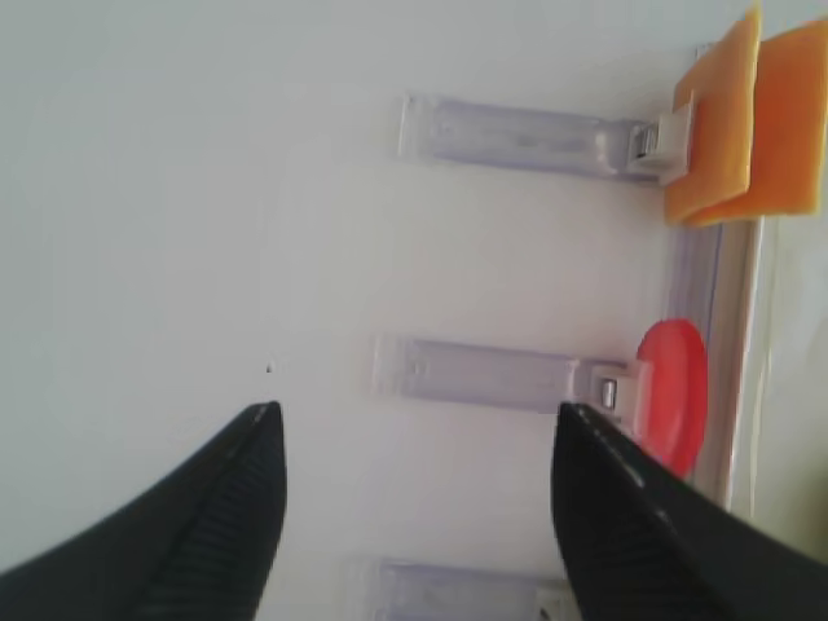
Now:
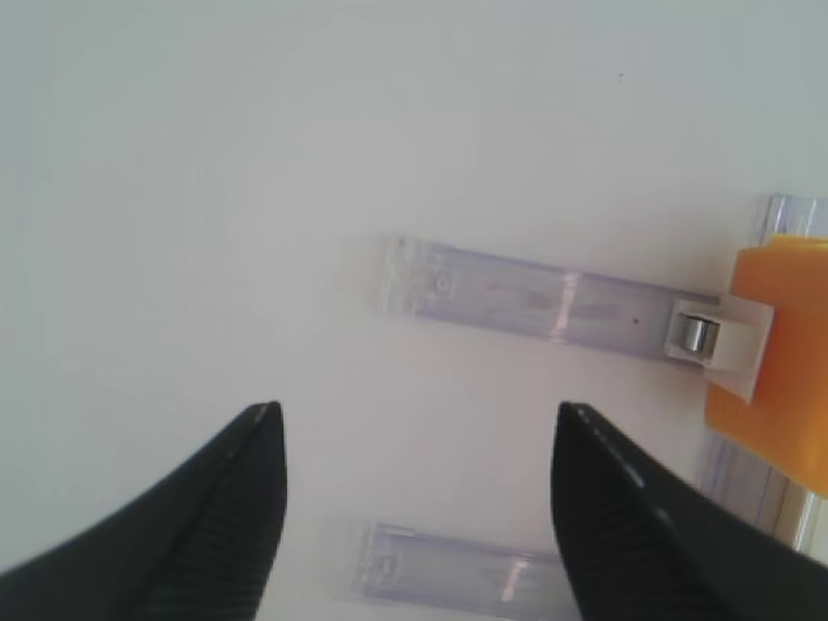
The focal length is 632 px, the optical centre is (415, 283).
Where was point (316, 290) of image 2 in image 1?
[348, 144]
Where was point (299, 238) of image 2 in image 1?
[333, 104]
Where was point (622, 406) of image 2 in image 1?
[599, 220]
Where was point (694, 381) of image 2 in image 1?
[654, 195]
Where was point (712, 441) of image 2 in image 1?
[674, 244]
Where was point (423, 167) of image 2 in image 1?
[426, 43]
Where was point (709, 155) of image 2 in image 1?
[645, 18]
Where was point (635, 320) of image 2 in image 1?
[602, 149]
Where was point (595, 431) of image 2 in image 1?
on the gripper
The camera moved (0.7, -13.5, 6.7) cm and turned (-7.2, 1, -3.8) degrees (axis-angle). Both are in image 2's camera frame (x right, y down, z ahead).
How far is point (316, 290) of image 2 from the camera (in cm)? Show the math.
In image 1: (348, 144)
Lens distortion: small
Without the rotation = (348, 144) rotated by (7.2, -1, 3.8) degrees = (347, 53)
Disparity in y = 53 - 290 = -237 px
Pixels from centre = 53 - 283 = -230 px
Depth = (focal length × move down - pixels from centre × move ahead) / disparity = (632 × (-13.5) - (-230) × 6.7) / (-237) = (-8532 - (-1541)) / (-237) = -6991 / (-237) = 29.5 cm
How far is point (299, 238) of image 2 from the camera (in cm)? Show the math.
In image 1: (333, 104)
Lens distortion: small
Without the rotation = (333, 104) rotated by (7.2, -1, 3.8) degrees = (333, 8)
Disparity in y = 8 - 238 = -230 px
Pixels from centre = 8 - 283 = -275 px
Depth = (focal length × move down - pixels from centre × move ahead) / disparity = (632 × (-13.5) - (-275) × 6.7) / (-230) = (-8532 - (-1842.5)) / (-230) = -6689.5 / (-230) = 29.1 cm
